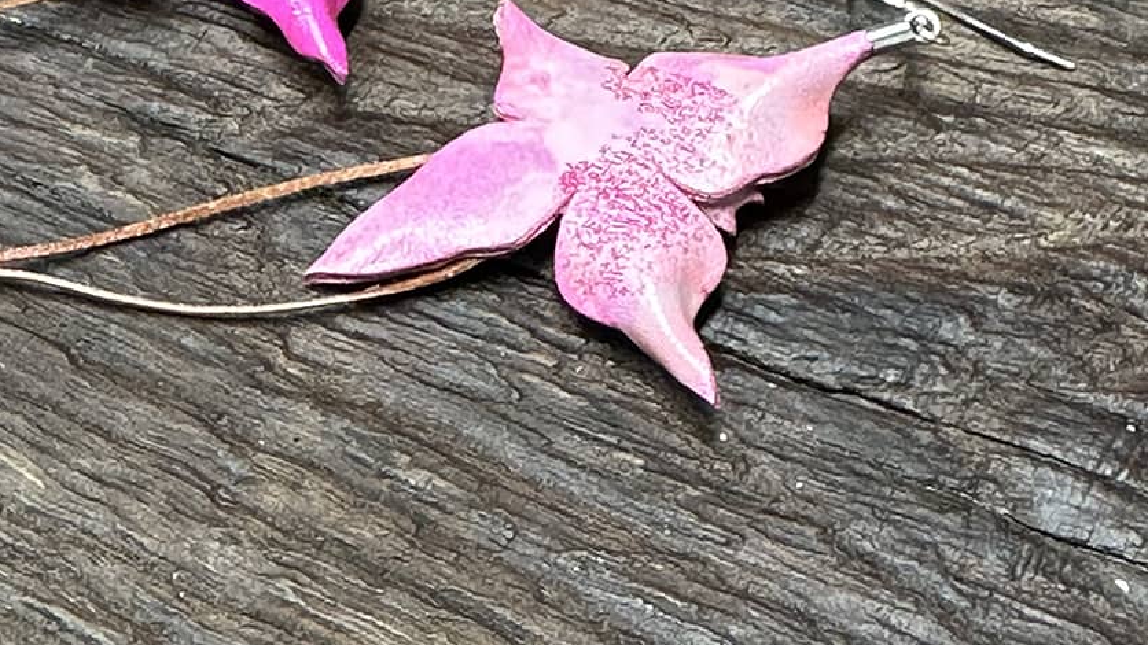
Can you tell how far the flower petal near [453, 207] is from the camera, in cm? About 22.9 centimeters.
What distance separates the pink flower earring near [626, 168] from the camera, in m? Estimated at 0.230 meters.
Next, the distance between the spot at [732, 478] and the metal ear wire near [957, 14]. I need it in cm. Approximately 4.7 centimeters.
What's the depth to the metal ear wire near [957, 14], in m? About 0.242 meters.
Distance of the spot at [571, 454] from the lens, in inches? It's about 8.8 inches away.
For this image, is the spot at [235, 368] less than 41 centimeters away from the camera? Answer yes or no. Yes.
